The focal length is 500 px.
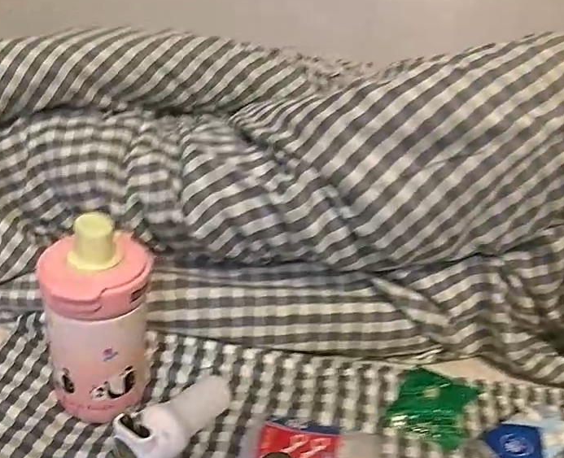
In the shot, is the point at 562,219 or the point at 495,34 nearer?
the point at 562,219

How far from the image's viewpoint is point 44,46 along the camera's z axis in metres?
0.420

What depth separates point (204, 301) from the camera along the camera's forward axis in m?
0.435

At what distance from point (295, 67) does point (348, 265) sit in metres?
0.292

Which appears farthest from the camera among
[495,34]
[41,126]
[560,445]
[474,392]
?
[495,34]

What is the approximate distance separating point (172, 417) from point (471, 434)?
0.806 ft

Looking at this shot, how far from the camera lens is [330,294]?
45.1cm

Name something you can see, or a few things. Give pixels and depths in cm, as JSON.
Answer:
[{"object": "pink panda bottle", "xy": [94, 331], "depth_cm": 32.4}, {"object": "bunched checked duvet", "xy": [329, 185], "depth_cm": 40.3}]

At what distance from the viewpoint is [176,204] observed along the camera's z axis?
0.416 m

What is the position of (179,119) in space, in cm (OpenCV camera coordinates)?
(-10.2, -11.5, 50.3)

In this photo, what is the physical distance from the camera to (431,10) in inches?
44.11

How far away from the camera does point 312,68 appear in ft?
2.067

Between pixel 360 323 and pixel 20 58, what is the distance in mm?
401

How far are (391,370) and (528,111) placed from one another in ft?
0.852

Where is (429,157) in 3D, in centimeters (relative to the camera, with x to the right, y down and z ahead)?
(11.5, -6.0, 38.5)

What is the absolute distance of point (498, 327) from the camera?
44.6 centimetres

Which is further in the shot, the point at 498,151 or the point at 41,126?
the point at 41,126

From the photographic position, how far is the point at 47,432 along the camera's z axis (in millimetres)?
340
